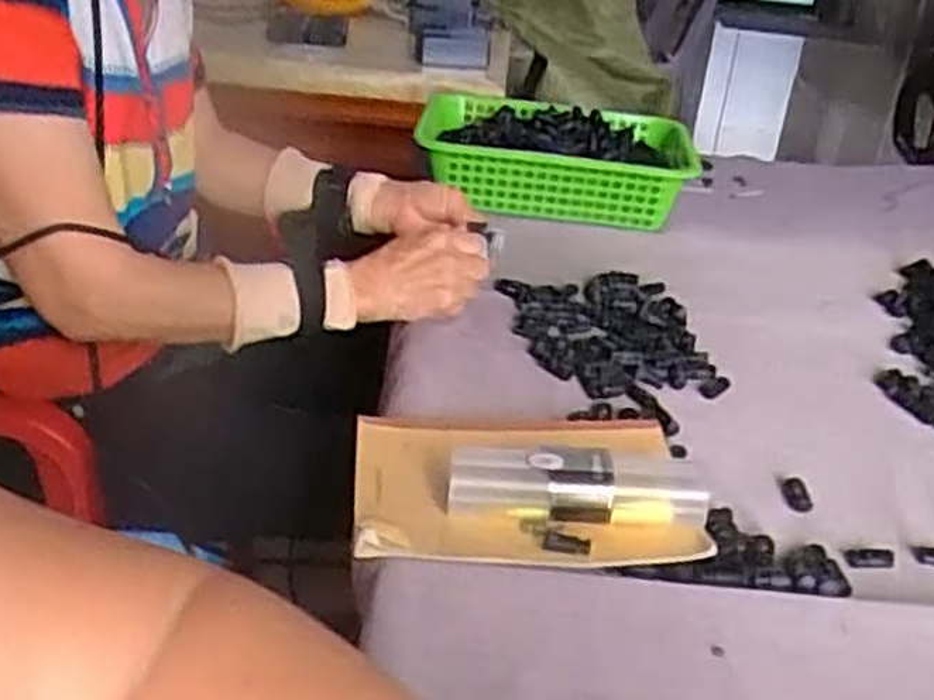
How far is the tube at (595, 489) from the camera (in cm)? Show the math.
Edges: (448, 481), (711, 493)
Physical span ≈ 16.1 cm
Apparent span = sqrt((711 - 448)^2 + (493 - 481)^2) = 263 px
Focal length ≈ 1010 px
Distance from the camera = focal length * physical span / apparent span = 1010 * 16.1 / 263 = 61.8 cm
